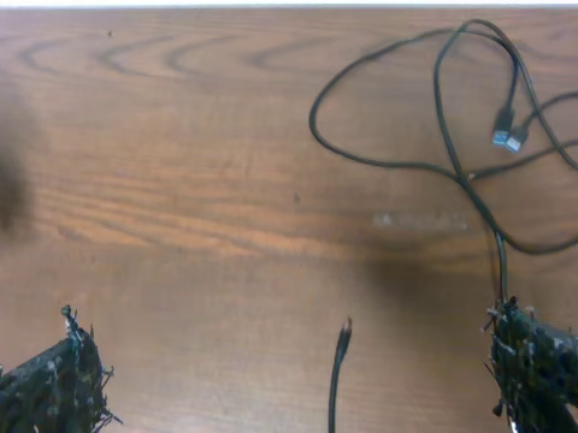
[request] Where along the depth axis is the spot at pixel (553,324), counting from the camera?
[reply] Maybe 12.3 inches.
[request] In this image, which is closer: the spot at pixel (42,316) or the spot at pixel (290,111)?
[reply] The spot at pixel (42,316) is nearer the lens.
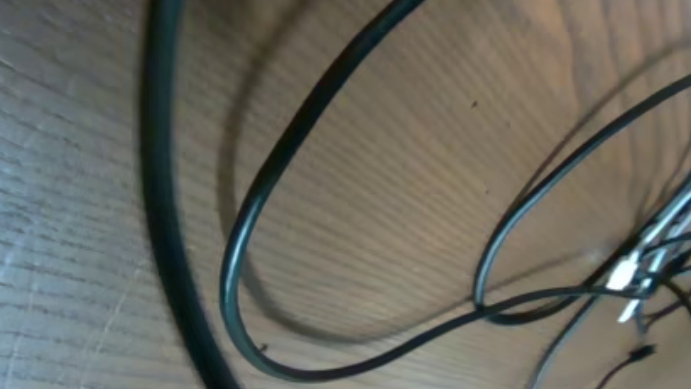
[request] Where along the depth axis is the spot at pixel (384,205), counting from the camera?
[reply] Maybe 7.2 inches.
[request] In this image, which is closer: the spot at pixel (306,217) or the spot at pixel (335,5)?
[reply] The spot at pixel (335,5) is nearer the lens.
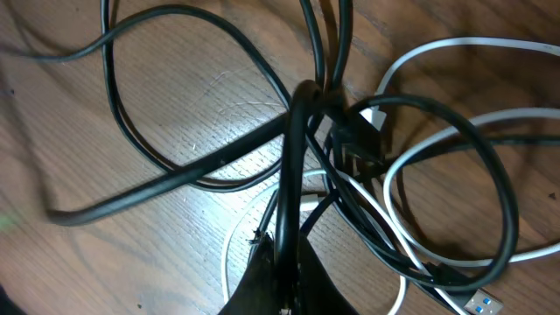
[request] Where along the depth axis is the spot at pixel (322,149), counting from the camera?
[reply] Maybe 6.0 inches.
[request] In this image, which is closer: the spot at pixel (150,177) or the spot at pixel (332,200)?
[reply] The spot at pixel (332,200) is nearer the lens.
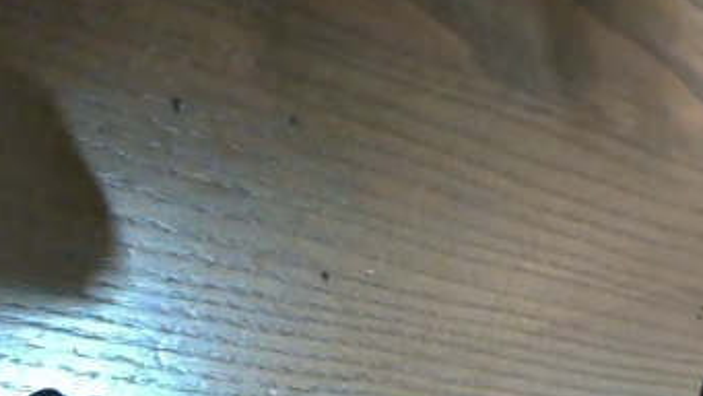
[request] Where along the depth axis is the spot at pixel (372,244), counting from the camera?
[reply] Maybe 5.2 inches.
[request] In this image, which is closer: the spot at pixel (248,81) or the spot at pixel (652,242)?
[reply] The spot at pixel (248,81) is nearer the lens.
